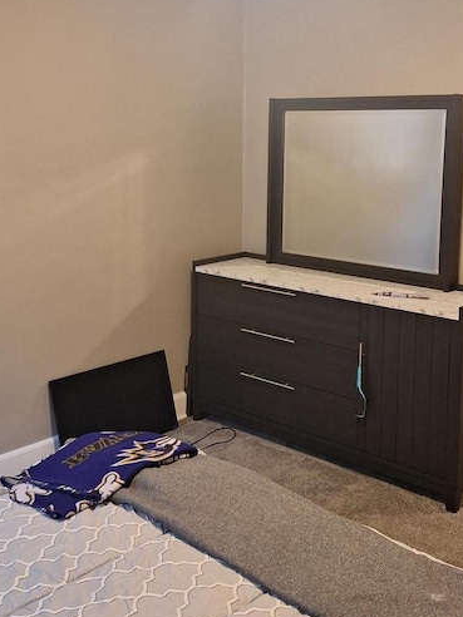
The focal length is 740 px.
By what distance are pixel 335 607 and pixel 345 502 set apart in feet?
4.76

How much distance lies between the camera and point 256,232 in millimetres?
4077

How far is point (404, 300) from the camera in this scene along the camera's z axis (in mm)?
3083

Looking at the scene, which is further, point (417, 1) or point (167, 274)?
point (167, 274)

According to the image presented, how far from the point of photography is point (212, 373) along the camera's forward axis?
3843 mm

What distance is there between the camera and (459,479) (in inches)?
119

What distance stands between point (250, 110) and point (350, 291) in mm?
1296

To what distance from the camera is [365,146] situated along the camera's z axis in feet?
11.2

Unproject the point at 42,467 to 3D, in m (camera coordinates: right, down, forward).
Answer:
(-0.60, 0.50, 2.42)

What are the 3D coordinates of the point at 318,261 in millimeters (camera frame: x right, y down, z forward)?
(440, -241, 3714)

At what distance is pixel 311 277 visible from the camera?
140 inches

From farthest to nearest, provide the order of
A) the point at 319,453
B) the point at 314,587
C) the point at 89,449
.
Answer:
the point at 319,453 → the point at 89,449 → the point at 314,587

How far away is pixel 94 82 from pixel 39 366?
1288 mm

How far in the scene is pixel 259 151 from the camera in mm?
3959

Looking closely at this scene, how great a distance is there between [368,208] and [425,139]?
17.0 inches

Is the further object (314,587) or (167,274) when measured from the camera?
(167,274)

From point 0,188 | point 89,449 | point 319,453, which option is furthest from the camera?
point 319,453

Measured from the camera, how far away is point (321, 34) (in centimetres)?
356

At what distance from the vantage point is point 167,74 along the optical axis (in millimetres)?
3558

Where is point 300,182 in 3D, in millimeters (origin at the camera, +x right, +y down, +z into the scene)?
(353, -646, 3714)

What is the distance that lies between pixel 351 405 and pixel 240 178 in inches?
57.6

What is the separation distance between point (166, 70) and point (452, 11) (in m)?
1.38

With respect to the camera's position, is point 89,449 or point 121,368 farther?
point 121,368
